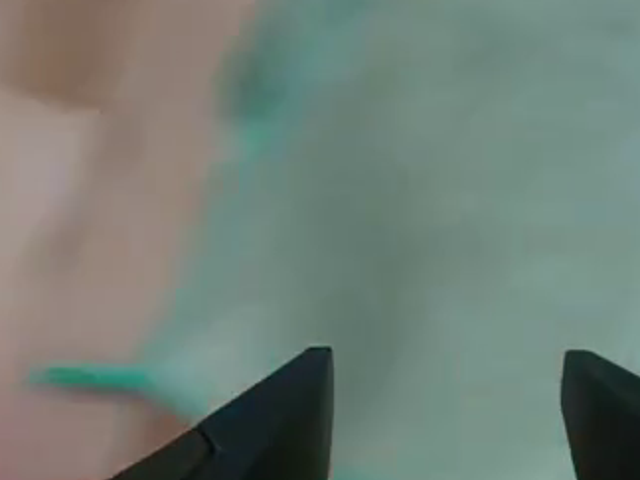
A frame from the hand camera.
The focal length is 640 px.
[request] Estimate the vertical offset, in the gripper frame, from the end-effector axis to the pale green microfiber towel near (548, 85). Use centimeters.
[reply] Up by 4.0 cm.
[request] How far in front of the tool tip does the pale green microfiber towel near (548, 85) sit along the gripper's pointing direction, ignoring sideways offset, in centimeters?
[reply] Approx. 14.3 cm.
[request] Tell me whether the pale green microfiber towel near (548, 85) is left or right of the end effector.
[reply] Right.
